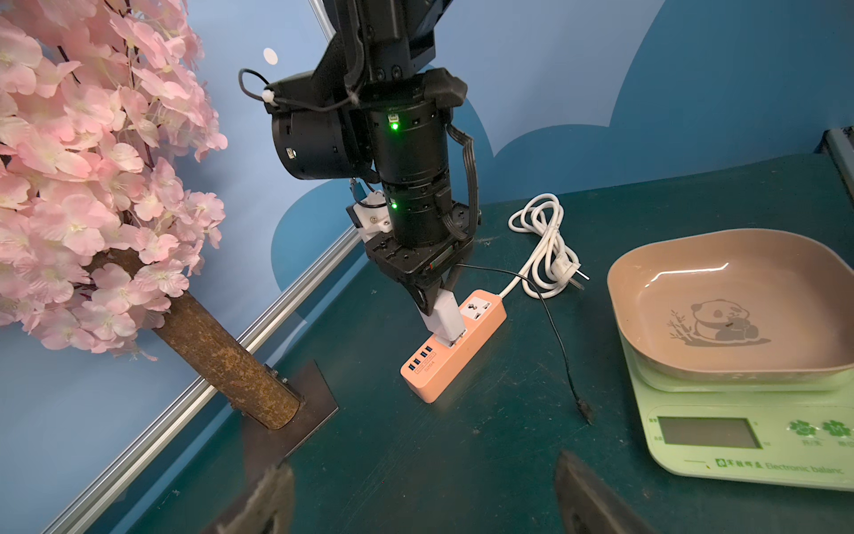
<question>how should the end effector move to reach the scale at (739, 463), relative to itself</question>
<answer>Roughly 21.4 centimetres right, 9.9 centimetres down and 6.7 centimetres forward.</answer>
